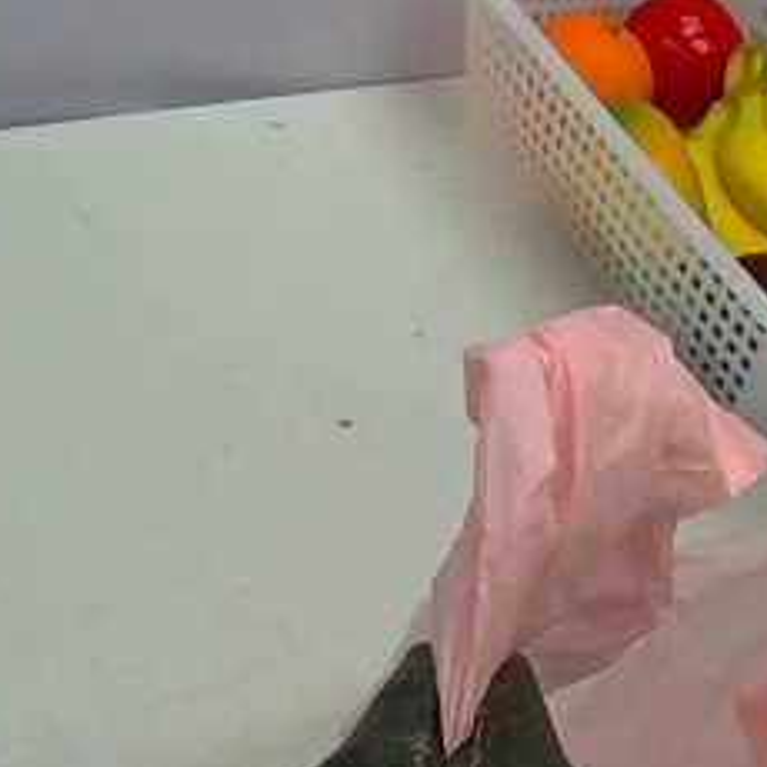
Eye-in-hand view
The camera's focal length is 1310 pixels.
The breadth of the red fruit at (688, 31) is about 0.06 meters.
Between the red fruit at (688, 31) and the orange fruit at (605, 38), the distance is 0.06 meters.
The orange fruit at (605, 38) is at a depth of 0.70 meters.
